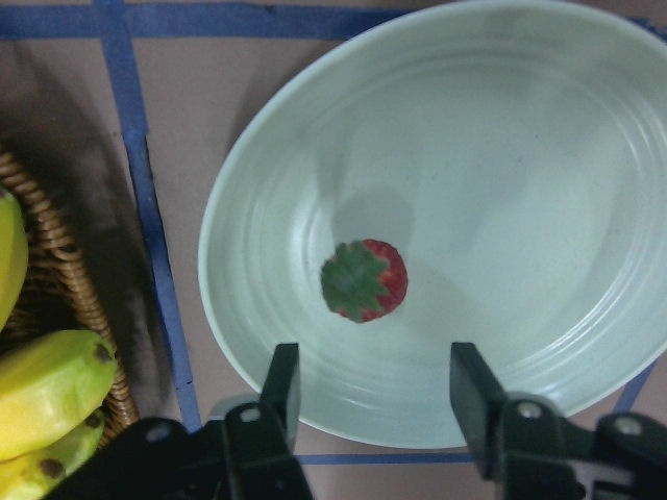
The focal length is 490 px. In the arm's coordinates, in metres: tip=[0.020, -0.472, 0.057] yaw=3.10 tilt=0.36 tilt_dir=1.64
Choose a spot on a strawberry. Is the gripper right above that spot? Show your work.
Strawberry: at (365, 276)
Spot straight below the gripper: (367, 288)
Error right in the image ≈ -0.001 m
Error up in the image ≈ 0.005 m
Image right, in the arm's axes = (cos(yaw), sin(yaw)) = (cos(3.10), sin(3.10)) = (-0.999, 0.042)
Image up, in the arm's axes = (-sin(yaw), cos(yaw)) = (-0.042, -0.999)
Move = error right · image right + error up · image up = -0.001 · (-0.999, 0.042) + 0.005 · (-0.042, -0.999) = (0.001, -0.005) m
New position = tip + move = (0.020, -0.472) + (0.001, -0.005) = (0.021, -0.477) m
Length of the move = √(0.001² + (-0.005)²) = 0.005 m
Lined up (within 0.02 m)? 0.005 < 0.02, so yes
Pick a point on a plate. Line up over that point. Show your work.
Plate: at (483, 135)
Spot straight below the gripper: (367, 288)
Error right in the image ≈ 0.041 m
Error up in the image ≈ 0.059 m
Image right, in the arm's axes = (cos(yaw), sin(yaw)) = (cos(3.10), sin(3.10)) = (-0.999, 0.042)
Image up, in the arm's axes = (-sin(yaw), cos(yaw)) = (-0.042, -0.999)
Move = error right · image right + error up · image up = 0.041 · (-0.999, 0.042) + 0.059 · (-0.042, -0.999) = (-0.043, -0.057) m
New position = tip + move = (0.020, -0.472) + (-0.043, -0.057) = (-0.023, -0.529) m
Length of the move = √((-0.043)² + (-0.057)²) = 0.071 m
Lined up before the move (within 0.02 m)? 0.071 ≥ 0.02, so no
